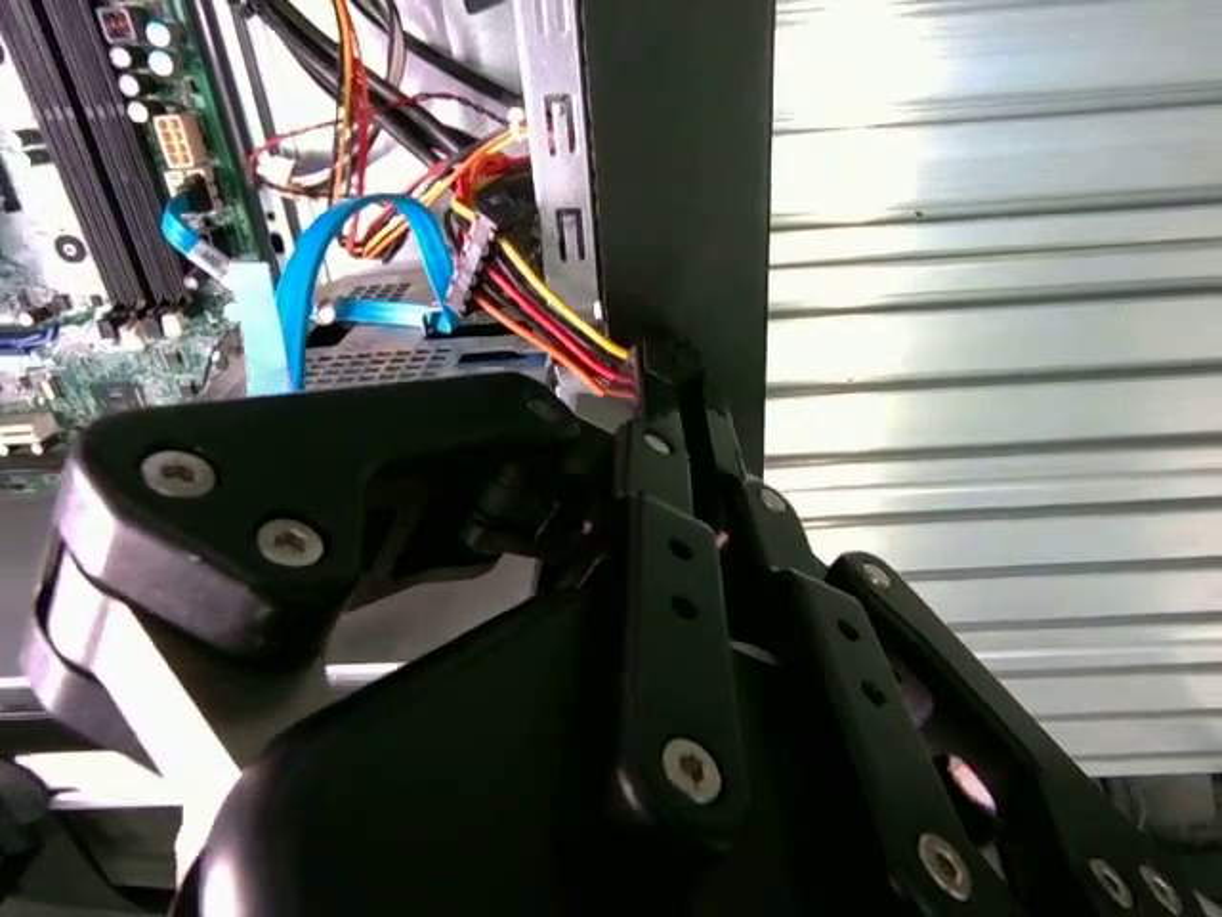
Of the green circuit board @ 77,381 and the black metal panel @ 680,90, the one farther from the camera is the green circuit board.
